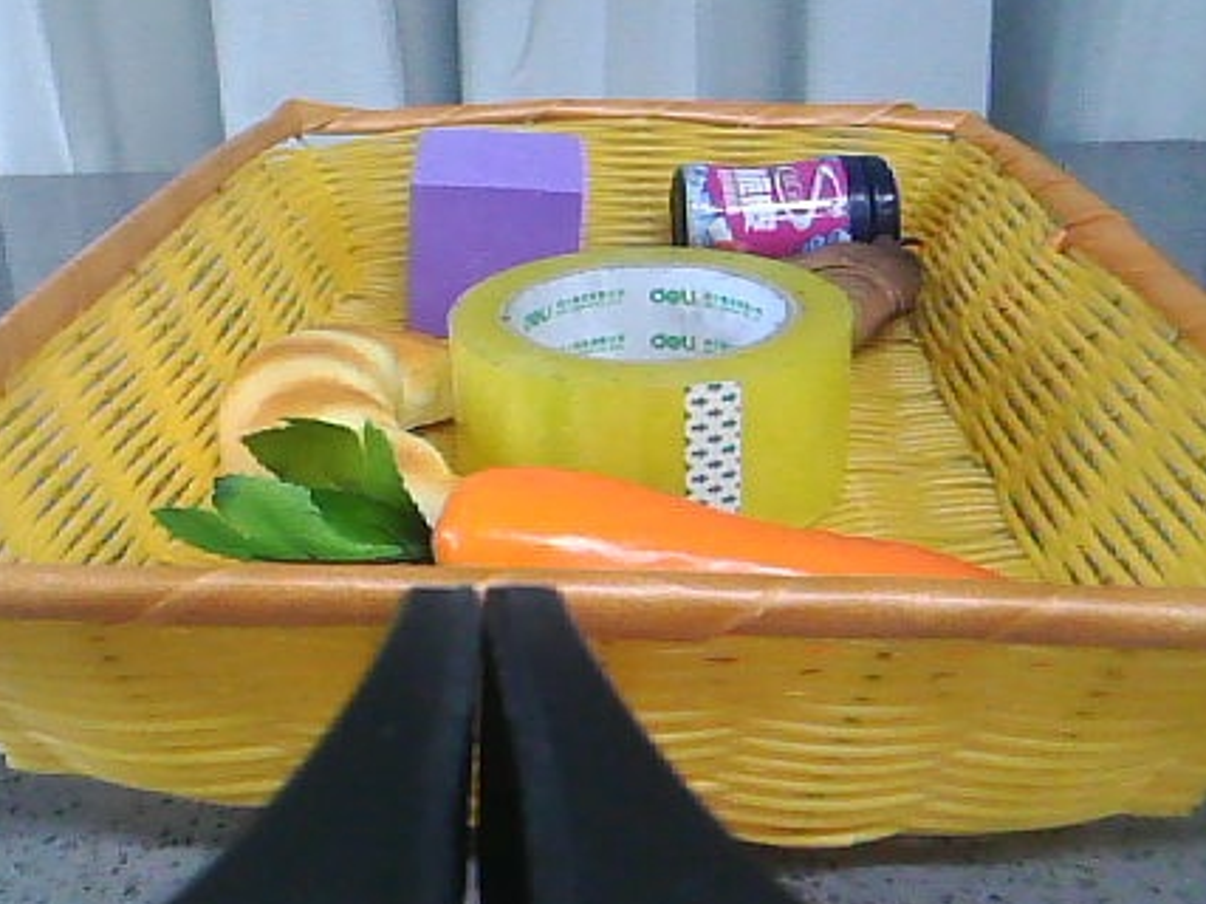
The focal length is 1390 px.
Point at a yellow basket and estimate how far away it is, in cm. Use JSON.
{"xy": [1074, 425], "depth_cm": 35.7}
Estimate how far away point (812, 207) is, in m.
0.51
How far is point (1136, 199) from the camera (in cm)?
64.5
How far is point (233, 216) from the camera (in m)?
0.47
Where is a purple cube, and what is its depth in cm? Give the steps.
Location: (498, 196)
Endpoints: (409, 229), (581, 236)
Span in the image = √((581 - 409)² + (236 - 229)²) = 172 px
Physical span ≈ 5.9 cm
Depth = focal length · physical span / span in the image = 1390 · 5.9 / 172 = 47.7 cm
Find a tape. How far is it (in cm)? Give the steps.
Location: (667, 368)
Endpoints: (452, 338), (848, 402)
Span in the image = √((848 - 452)² + (402 - 338)²) = 401 px
Physical span ≈ 10.4 cm
Depth = focal length · physical span / span in the image = 1390 · 10.4 / 401 = 36.0 cm
